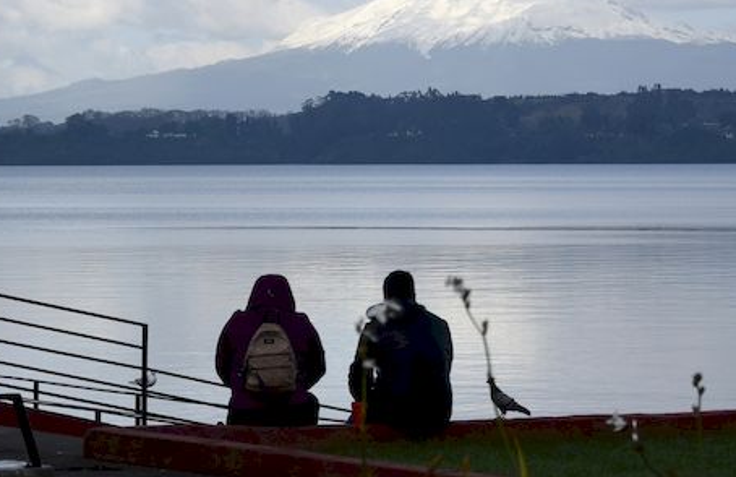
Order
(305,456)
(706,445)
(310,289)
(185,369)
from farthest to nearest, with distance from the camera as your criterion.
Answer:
(310,289), (185,369), (706,445), (305,456)

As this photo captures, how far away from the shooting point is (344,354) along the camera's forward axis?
46.9 metres

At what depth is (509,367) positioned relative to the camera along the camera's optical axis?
44382 mm

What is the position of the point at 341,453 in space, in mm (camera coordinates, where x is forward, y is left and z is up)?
(13301, 165, -1315)

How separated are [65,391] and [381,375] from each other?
92.6 ft

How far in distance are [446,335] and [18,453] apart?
2.81 metres

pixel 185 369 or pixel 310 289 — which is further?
pixel 310 289

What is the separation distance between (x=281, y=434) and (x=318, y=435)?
290 millimetres

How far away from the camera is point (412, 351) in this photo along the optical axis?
1380cm

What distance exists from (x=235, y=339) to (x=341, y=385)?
1144 inches

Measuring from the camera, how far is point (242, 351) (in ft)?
47.6

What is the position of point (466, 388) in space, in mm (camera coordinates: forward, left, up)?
(41056, -1854, -2833)

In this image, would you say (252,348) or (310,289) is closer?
(252,348)

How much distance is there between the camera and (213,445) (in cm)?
1246

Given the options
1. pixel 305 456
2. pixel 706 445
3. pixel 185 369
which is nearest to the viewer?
pixel 305 456

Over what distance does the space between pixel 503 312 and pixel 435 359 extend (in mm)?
45711

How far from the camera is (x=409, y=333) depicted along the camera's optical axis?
1384 centimetres

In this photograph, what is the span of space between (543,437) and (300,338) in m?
1.75

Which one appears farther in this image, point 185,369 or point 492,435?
point 185,369

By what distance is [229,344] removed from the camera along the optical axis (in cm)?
1462

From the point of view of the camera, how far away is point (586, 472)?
12592mm

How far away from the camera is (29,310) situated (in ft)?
196

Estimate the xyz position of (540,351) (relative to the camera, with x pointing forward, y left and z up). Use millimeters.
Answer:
(48397, -3849, -2508)
